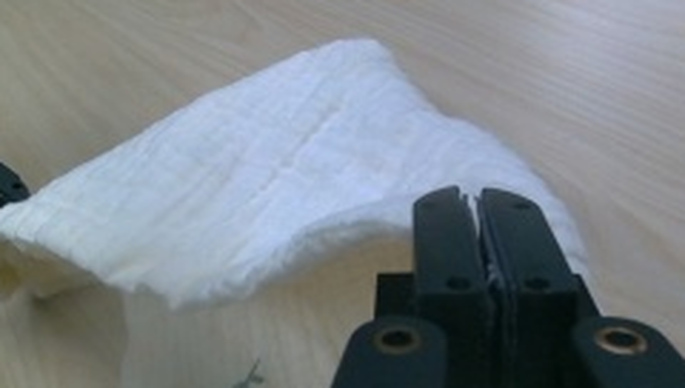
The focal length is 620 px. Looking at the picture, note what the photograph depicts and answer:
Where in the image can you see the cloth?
[272,181]

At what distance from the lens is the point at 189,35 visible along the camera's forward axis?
417mm

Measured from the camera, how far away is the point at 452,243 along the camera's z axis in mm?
88

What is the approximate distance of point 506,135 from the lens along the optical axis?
0.273 meters

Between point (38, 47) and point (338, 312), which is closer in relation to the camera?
point (338, 312)

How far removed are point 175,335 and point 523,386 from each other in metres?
0.192

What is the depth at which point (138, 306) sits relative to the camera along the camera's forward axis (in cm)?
26.1

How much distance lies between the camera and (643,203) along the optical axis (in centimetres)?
22.5

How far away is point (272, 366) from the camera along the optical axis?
0.223m

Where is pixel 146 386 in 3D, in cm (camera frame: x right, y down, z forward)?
(-7.0, 7.0, 23.3)

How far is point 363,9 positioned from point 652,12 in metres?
0.166

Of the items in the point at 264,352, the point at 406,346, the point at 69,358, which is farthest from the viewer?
the point at 69,358

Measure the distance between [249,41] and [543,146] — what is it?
0.207 m

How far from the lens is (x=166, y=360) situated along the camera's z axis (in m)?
0.238

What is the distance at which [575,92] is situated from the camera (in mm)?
280

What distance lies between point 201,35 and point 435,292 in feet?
1.208

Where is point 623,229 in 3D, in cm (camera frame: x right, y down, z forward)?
(10.5, 1.3, 22.0)

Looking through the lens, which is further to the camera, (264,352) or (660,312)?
(264,352)
